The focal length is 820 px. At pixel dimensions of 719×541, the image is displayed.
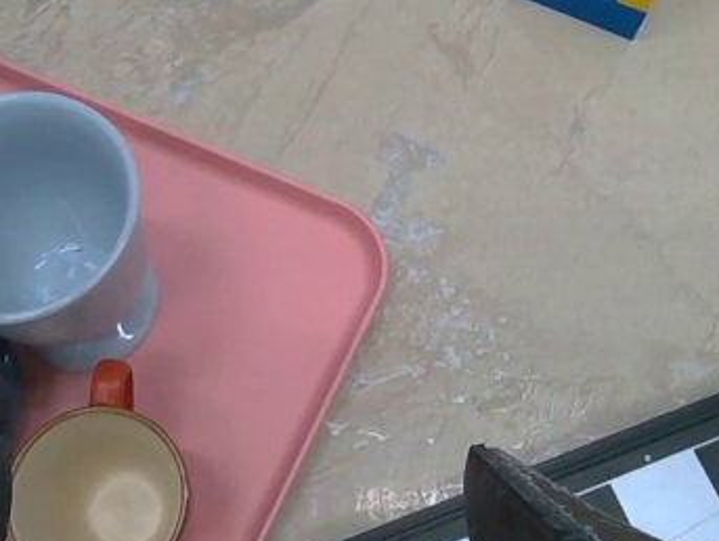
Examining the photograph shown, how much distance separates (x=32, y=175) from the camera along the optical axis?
0.303 metres

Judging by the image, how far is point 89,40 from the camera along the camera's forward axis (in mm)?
409

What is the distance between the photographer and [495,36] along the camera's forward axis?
41.8cm

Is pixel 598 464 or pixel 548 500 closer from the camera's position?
pixel 548 500

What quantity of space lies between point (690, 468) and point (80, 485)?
23.4 centimetres

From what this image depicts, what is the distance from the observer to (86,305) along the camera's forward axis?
265mm

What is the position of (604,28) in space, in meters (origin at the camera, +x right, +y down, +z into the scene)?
(0.119, -0.118, 0.420)

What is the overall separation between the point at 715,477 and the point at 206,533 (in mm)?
198

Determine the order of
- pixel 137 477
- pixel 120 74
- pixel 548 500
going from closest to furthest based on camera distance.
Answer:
pixel 548 500 → pixel 137 477 → pixel 120 74

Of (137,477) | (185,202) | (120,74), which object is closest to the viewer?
(137,477)

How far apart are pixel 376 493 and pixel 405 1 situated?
24.5 centimetres

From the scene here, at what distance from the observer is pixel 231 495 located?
324 millimetres

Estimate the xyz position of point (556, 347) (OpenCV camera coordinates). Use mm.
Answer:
(84, 33, 359)

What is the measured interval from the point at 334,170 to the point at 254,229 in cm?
4.8

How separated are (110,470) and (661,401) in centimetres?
22.8

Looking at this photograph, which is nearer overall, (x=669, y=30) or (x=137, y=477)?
(x=137, y=477)

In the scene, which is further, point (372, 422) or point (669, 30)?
point (669, 30)

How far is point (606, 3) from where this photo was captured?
0.407m

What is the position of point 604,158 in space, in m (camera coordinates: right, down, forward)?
(0.113, -0.051, 0.394)

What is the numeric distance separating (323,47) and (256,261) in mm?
120

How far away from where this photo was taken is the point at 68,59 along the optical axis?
40.4 cm

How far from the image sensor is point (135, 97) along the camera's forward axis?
1.303 ft

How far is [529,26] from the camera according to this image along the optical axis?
42.1 cm
